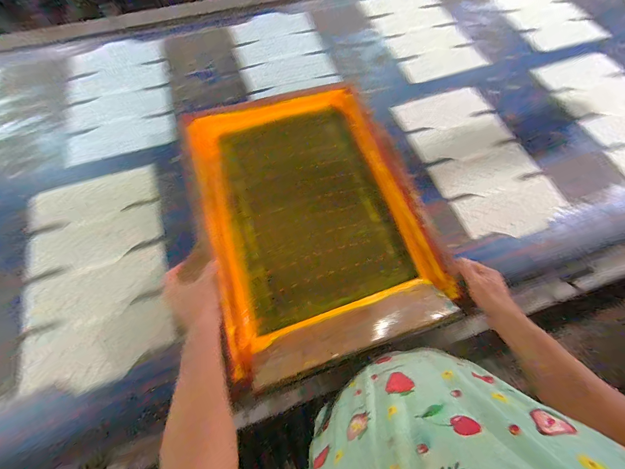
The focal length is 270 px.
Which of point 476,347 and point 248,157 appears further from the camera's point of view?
point 248,157

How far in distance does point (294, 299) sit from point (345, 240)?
182 millimetres

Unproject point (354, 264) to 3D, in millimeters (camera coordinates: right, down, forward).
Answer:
(96, 71, 626)

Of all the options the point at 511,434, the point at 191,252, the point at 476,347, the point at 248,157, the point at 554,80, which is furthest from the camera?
the point at 554,80

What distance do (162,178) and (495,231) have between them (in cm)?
84.8

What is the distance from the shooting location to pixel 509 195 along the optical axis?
0.701m

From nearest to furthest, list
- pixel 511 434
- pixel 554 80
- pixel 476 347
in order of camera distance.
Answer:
pixel 511 434 < pixel 476 347 < pixel 554 80

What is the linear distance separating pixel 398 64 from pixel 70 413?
1.261m

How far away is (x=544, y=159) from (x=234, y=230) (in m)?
0.971

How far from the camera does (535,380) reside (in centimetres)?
43.8

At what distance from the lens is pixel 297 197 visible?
682mm

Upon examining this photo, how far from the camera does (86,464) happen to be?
0.452 m

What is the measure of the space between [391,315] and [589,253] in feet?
1.815

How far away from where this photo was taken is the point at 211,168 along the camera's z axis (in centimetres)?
70.8

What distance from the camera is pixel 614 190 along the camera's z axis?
0.721 m

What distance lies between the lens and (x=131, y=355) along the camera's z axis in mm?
552

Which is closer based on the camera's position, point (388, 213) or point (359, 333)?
point (359, 333)

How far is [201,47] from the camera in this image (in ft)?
3.051

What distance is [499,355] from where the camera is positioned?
1.565 feet

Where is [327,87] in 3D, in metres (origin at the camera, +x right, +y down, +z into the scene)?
(0.048, -0.487, 0.896)

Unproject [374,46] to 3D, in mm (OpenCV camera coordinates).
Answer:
(211, -639, 921)

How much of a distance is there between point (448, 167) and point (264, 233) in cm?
52.1

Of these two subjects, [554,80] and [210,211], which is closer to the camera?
[210,211]
